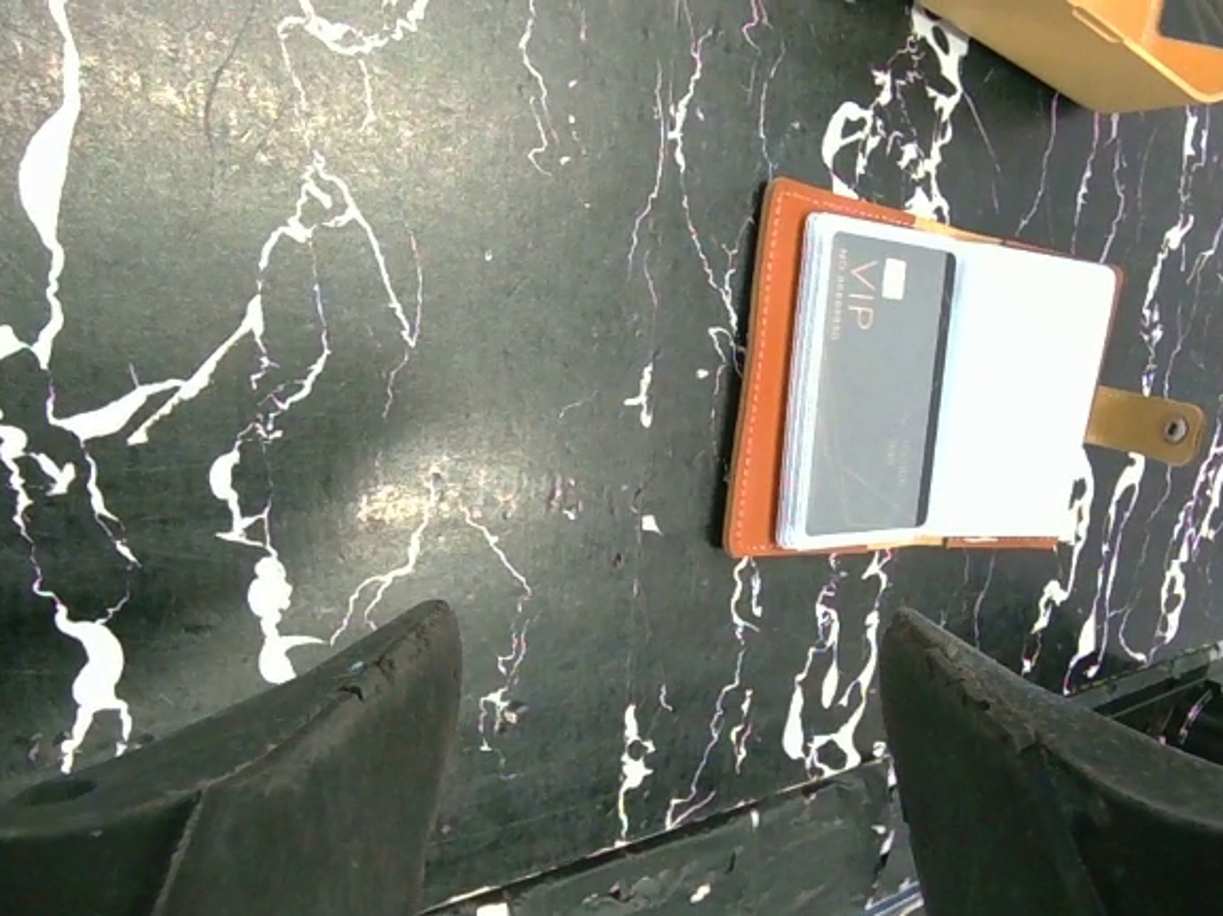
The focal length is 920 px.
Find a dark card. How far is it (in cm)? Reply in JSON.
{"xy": [887, 297], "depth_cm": 26.6}
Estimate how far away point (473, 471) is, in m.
0.216
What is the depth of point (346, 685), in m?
0.106
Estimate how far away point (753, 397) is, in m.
0.253
